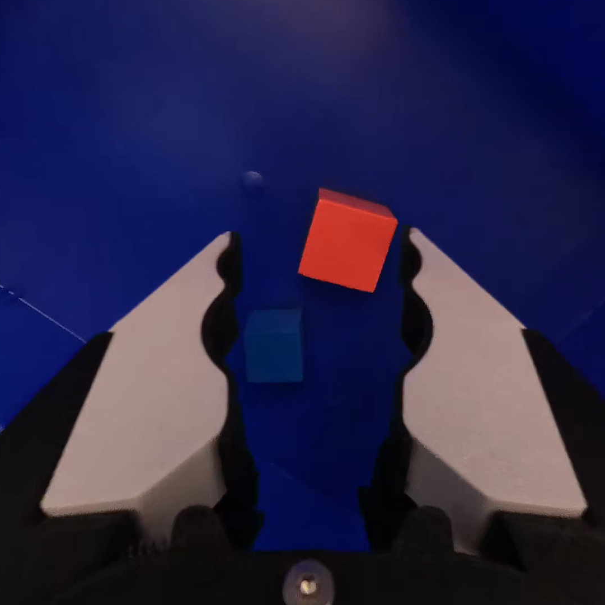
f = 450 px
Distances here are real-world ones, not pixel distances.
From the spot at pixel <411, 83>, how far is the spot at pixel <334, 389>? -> 0.119 meters.
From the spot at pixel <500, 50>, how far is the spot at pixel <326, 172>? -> 0.069 meters.
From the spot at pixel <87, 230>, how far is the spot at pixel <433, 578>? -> 0.160 meters.
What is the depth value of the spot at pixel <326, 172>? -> 0.156 meters.
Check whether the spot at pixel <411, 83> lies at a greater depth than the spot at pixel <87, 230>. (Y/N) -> N.
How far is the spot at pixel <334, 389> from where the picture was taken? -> 0.188 meters.
